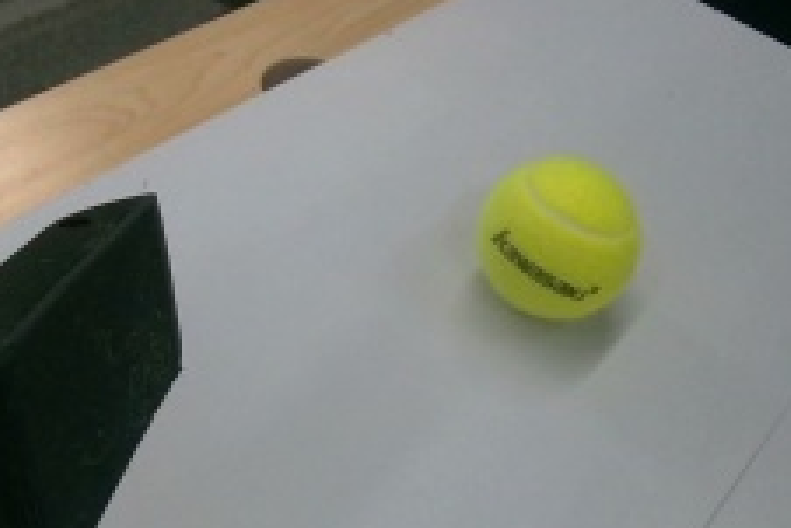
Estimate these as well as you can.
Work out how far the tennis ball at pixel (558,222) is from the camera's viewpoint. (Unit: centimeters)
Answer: The depth is 28.3 cm.
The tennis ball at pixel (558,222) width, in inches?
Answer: About 2.5 in.
